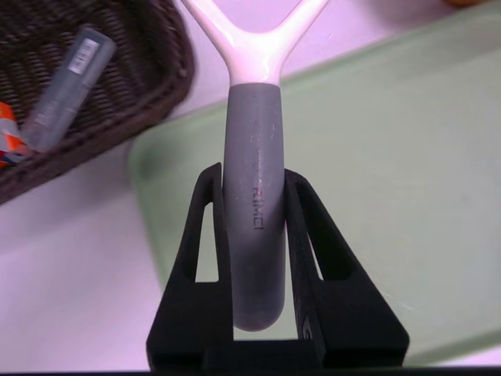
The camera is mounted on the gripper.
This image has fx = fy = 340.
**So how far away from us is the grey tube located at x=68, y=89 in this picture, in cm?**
Its depth is about 31 cm.

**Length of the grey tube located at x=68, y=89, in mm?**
close to 127 mm

